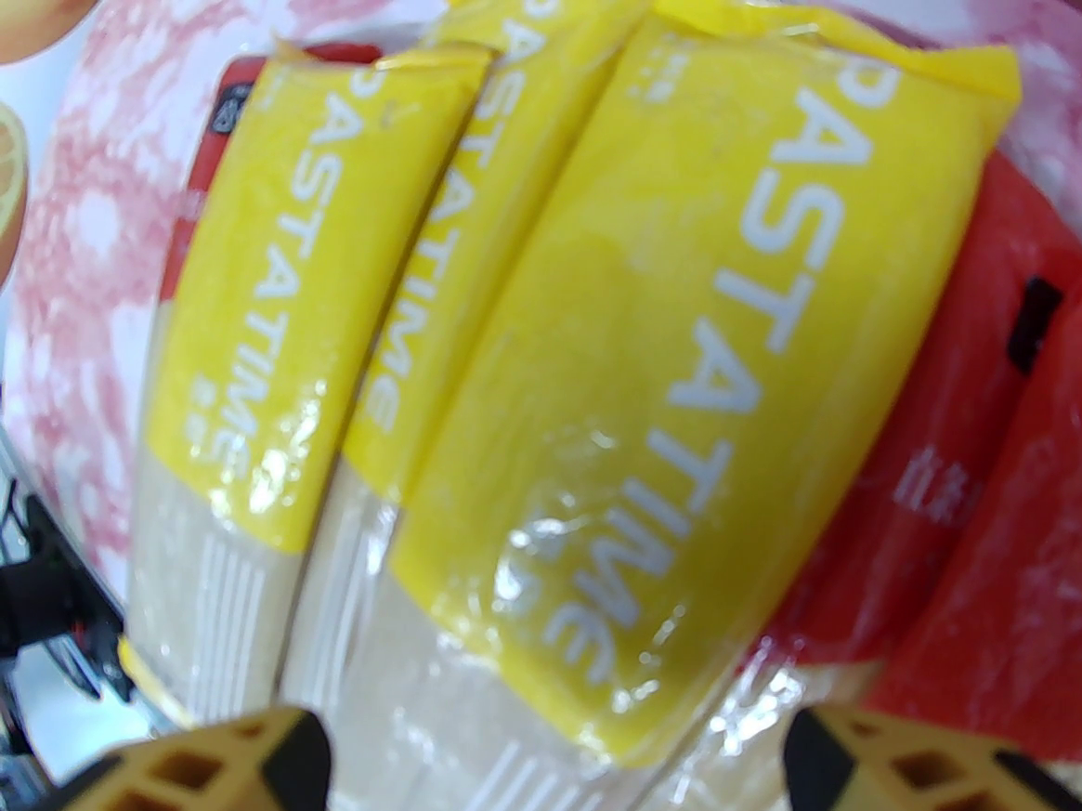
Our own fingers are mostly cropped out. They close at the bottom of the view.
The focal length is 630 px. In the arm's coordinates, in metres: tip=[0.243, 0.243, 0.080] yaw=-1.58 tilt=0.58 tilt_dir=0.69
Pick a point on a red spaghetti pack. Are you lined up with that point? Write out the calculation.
Red spaghetti pack: pixel (1050, 639)
Going straight down, the gripper lands at: (617, 699)
Gap right in the image: about 0.086 m
Gap up in the image: about 0.013 m
Image right, in the arm's axes = (cos(yaw), sin(yaw)) = (cos(-1.58), sin(-1.58)) = (-0.009, -1.000)
Image up, in the arm's axes = (-sin(yaw), cos(yaw)) = (1.000, -0.009)
Move = gap right * image right + gap up * image up = 0.086 * (-0.009, -1.000) + 0.013 * (1.000, -0.009) = (0.012, -0.086) m
Target = tip + move = (0.243, 0.243) + (0.012, -0.086) = (0.255, 0.157) m
Length of the move = sqrt(0.012^2 + (-0.086)^2) = 0.087 m
Lined up (within 0.02 m)? 0.087 >= 0.02, so no
